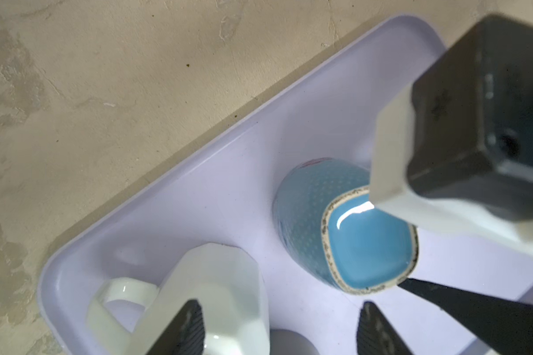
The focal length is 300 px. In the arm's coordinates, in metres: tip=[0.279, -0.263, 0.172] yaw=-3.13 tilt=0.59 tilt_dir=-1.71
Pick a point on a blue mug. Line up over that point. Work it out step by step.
Blue mug: at (324, 227)
Spot straight below the gripper: (267, 239)
Error right in the image ≈ 0.025 m
Error up in the image ≈ 0.020 m
Image right, in the arm's axes = (cos(yaw), sin(yaw)) = (cos(-3.13), sin(-3.13)) = (-1.000, -0.012)
Image up, in the arm's axes = (-sin(yaw), cos(yaw)) = (0.012, -1.000)
Move = error right × image right + error up × image up = 0.025 × (-1.000, -0.012) + 0.020 × (0.012, -1.000) = (-0.025, -0.020) m
Target = tip + move = (0.279, -0.263) + (-0.025, -0.020) = (0.254, -0.283) m
Distance to move = √((-0.025)² + (-0.020)²) = 0.032 m
Lined up already (within 0.02 m)? 0.032 ≥ 0.02, so no
